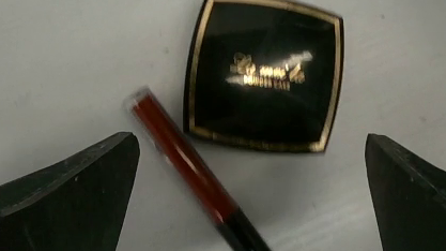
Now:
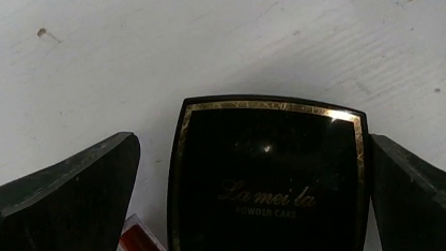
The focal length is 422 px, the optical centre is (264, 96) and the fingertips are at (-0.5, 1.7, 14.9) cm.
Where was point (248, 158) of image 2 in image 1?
[255, 40]
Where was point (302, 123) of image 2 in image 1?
[296, 19]
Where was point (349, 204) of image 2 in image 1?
[328, 83]
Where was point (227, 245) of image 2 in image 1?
[234, 107]
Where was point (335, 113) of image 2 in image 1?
[321, 15]
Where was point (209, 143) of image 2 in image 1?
[225, 26]
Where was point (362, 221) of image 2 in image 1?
[335, 95]
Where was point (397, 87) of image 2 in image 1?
[354, 10]
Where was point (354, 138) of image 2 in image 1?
[334, 35]
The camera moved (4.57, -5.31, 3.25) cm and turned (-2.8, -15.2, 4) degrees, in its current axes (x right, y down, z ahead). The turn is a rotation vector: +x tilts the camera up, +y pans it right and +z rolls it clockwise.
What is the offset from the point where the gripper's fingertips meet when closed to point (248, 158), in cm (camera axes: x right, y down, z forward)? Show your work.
Match in image 1: (255, 40)
Lens distortion: small
Without the rotation = (255, 40) rotated by (2.8, 15.2, -4) degrees = (364, 14)
Shift in y = 14 − 158 = -144 px
Pixels from centre = 14 − 96 = -82 px
Depth = (focal length × move down − pixels from centre × move ahead) / shift = (422 × (-5.31) − (-82) × 3.25) / (-144) = (-2240.82 − (-266.5)) / (-144) = -1974.32 / (-144) = 13.7 cm
Right of the camera = (x − centre x) × depth / focal length = (248 − 264) × 13.7 / 422 = -0.5 cm
Down from the camera = (y − centre y) × depth / focal length = (158 − 96) × 13.7 / 422 = 2.0 cm
From the fingertips = (right, down, depth) − fingertips = (-0.5, 2.0, 13.7) − (-0.5, 1.7, 14.9) = (0.0, 0.3, -1.2) cm
Between the fingers? yes
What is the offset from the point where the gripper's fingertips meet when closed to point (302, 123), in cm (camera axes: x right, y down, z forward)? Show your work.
Match in image 1: (296, 19)
Lens distortion: small
Without the rotation = (296, 19) rotated by (2.8, 15.2, -4) degrees = (408, -14)
Shift in y = -14 − 123 = -137 px
Pixels from centre = -14 − 96 = -110 px
Depth = (focal length × move down − pixels from centre × move ahead) / shift = (422 × (-5.31) − (-110) × 3.25) / (-137) = (-2240.82 − (-357.5)) / (-137) = -1883.32 / (-137) = 13.7 cm
Right of the camera = (x − centre x) × depth / focal length = (302 − 264) × 13.7 / 422 = 1.2 cm
Down from the camera = (y − centre y) × depth / focal length = (123 − 96) × 13.7 / 422 = 0.9 cm
From the fingertips = (right, down, depth) − fingertips = (1.2, 0.9, 13.7) − (-0.5, 1.7, 14.9) = (1.7, -0.8, -1.2) cm
Between the fingers? maybe
